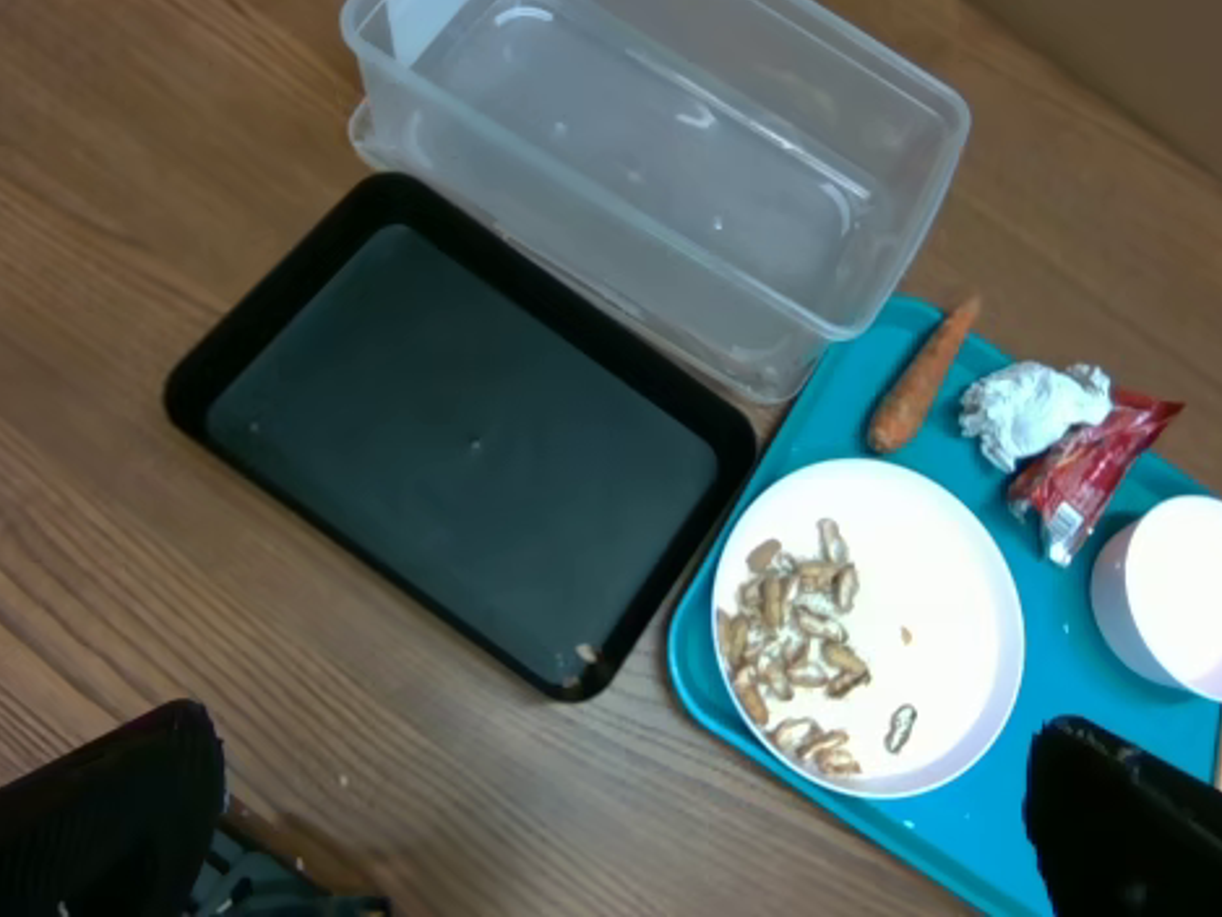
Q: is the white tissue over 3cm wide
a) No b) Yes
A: b) Yes
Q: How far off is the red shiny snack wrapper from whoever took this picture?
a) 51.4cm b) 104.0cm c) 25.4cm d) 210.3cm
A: a) 51.4cm
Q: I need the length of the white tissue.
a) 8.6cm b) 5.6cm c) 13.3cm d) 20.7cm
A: a) 8.6cm
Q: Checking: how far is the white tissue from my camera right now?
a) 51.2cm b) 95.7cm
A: a) 51.2cm
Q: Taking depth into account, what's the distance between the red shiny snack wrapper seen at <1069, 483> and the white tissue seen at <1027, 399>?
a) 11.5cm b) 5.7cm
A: b) 5.7cm
